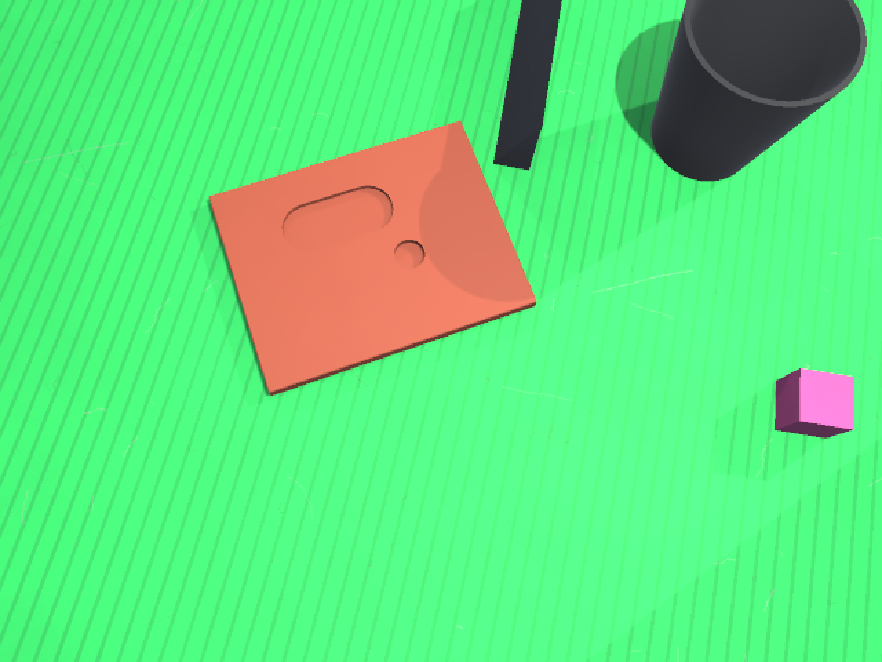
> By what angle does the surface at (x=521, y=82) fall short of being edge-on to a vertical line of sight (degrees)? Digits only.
24
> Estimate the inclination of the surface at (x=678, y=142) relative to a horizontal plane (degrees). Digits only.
82
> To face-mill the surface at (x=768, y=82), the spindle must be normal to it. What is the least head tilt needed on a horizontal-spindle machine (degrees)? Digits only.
8
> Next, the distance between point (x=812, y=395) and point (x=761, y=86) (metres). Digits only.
0.18
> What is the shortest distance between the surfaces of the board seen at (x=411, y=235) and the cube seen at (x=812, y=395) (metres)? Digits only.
0.13
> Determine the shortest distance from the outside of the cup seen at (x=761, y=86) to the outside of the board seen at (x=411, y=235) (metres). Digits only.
0.10
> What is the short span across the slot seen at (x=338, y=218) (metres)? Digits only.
0.03
